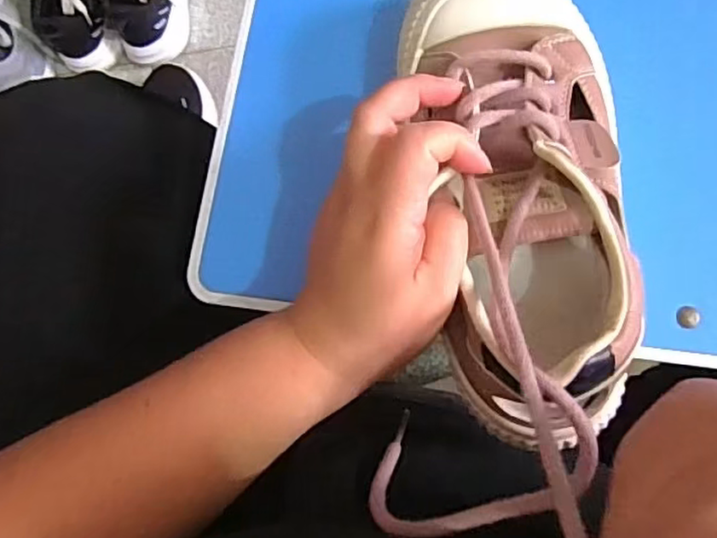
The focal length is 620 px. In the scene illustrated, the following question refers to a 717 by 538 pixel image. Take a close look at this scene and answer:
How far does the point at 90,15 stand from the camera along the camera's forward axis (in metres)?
0.812

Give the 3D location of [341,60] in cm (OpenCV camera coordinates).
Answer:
(-0.9, -12.5, 35.3)

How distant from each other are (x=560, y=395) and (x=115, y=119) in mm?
315

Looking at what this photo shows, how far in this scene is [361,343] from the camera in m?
0.256

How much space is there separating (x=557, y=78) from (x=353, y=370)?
0.534 ft

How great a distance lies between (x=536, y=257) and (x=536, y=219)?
2.0cm

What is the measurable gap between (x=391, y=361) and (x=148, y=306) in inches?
8.46

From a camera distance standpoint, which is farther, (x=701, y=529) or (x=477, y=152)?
(x=477, y=152)

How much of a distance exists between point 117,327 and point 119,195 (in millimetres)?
82

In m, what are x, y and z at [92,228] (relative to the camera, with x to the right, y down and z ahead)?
(-0.161, -0.028, 0.399)

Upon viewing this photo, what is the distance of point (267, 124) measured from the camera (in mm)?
351

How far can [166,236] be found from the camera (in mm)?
421

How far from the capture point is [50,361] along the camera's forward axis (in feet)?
1.316

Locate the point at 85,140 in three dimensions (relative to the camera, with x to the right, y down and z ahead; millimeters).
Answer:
(-164, -82, 388)

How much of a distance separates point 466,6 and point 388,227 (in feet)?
0.404

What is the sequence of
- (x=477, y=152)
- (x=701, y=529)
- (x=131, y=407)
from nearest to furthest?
1. (x=701, y=529)
2. (x=477, y=152)
3. (x=131, y=407)

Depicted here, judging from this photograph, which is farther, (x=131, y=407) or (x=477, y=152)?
(x=131, y=407)

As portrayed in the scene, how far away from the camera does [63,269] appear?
39.4cm

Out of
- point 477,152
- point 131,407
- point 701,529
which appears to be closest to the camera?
point 701,529

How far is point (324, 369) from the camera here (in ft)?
0.865

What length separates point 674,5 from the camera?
1.061 feet

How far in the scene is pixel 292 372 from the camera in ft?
0.865
